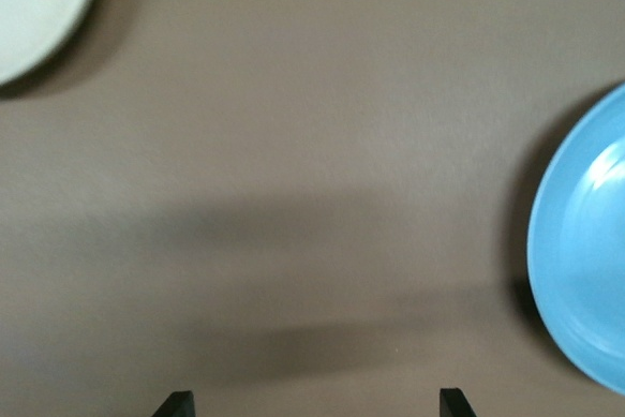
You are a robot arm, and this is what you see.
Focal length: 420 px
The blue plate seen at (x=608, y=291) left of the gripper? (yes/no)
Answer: No
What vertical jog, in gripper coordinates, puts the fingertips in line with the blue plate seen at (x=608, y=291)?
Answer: It's 2.0 centimetres up.
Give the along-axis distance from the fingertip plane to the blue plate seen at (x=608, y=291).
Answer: Looks like 9.0 centimetres.
